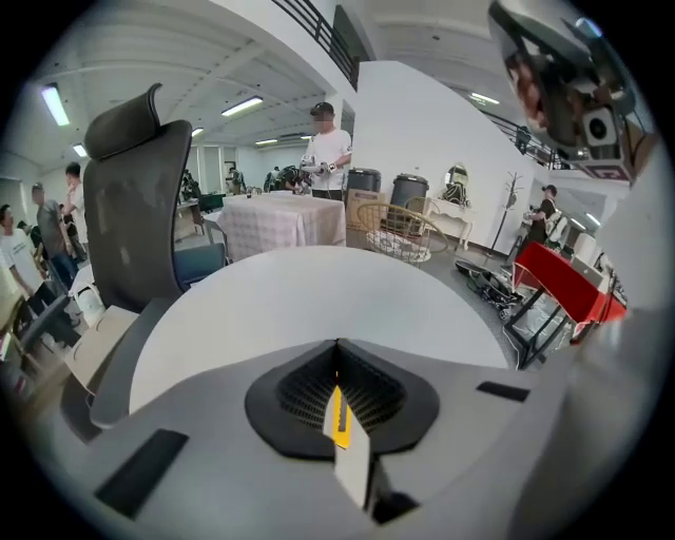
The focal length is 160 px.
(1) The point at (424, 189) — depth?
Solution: 2.36 meters
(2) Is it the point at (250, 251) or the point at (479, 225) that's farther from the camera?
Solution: the point at (479, 225)
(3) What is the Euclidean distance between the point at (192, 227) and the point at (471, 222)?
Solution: 5.56 meters
